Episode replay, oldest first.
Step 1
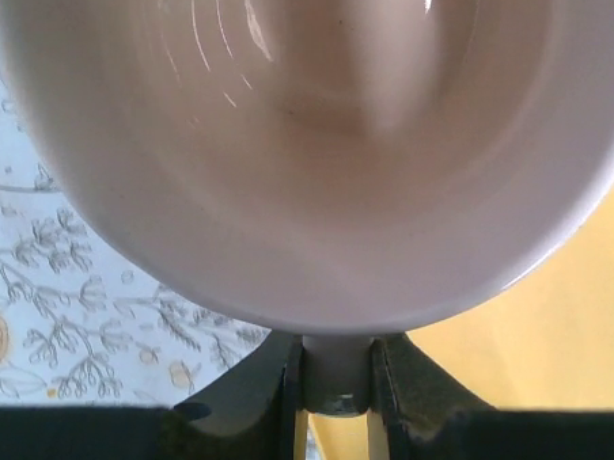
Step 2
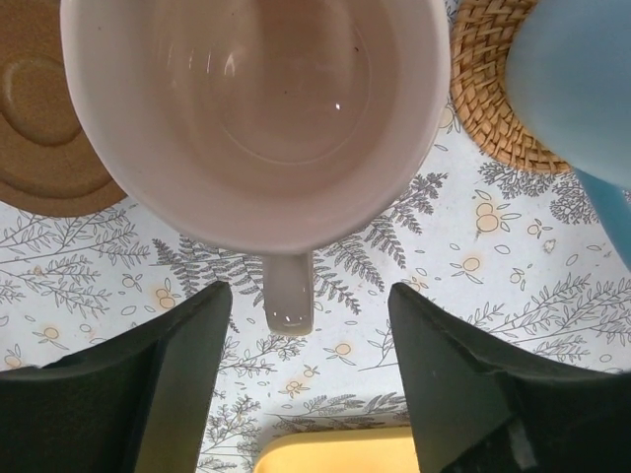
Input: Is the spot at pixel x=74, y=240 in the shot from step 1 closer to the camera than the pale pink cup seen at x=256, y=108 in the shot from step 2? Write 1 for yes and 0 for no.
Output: 0
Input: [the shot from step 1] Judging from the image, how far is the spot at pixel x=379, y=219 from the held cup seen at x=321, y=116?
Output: 4.2cm
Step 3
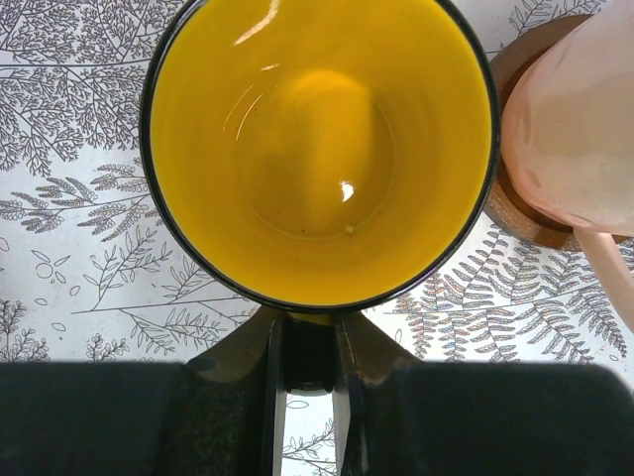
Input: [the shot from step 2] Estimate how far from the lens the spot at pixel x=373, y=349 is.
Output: 22.7cm
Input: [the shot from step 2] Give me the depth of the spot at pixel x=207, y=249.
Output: 20.6cm
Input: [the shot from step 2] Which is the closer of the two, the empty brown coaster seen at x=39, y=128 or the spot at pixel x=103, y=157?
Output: The spot at pixel x=103, y=157
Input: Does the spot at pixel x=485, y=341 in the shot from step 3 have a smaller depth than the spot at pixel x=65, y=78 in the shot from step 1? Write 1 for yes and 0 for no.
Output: 0
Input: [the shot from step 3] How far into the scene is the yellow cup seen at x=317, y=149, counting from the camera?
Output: 13.9cm
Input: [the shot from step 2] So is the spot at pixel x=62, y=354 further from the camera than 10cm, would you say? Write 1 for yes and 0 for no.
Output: 1
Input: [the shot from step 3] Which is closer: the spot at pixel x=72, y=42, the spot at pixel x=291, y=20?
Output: The spot at pixel x=291, y=20
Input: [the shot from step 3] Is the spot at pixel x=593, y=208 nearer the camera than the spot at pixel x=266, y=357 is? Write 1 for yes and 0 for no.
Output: 0
